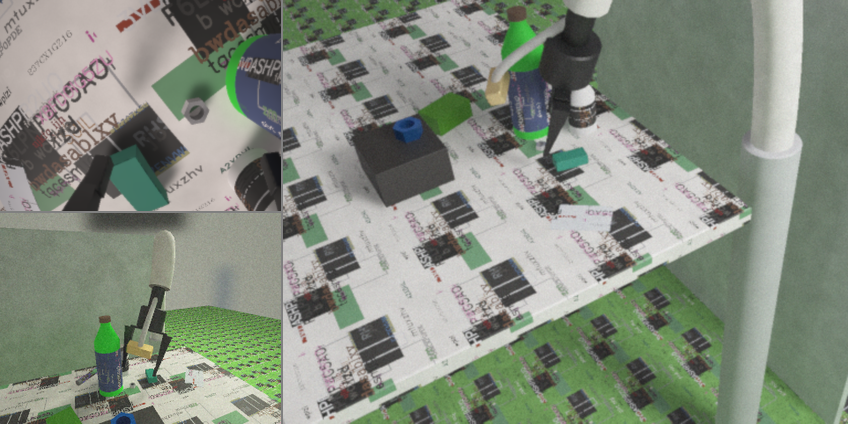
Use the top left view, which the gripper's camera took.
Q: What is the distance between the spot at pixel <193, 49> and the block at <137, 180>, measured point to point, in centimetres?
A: Approx. 9.9 centimetres
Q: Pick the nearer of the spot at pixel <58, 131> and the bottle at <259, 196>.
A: The bottle at <259, 196>
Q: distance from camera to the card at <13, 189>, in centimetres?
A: Approx. 15.7 centimetres
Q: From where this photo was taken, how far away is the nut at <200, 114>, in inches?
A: Approx. 5.2 inches
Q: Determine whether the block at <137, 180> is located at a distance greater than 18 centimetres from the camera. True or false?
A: False
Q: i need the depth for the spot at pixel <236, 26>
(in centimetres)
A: Approx. 11.7 centimetres
